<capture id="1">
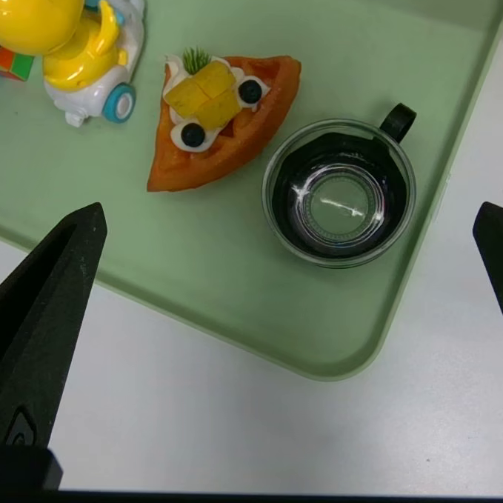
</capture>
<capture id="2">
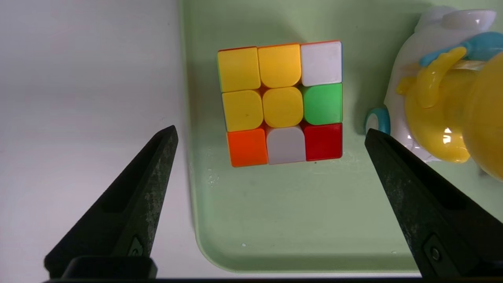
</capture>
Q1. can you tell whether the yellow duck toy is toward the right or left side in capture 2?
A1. right

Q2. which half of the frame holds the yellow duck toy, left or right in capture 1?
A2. left

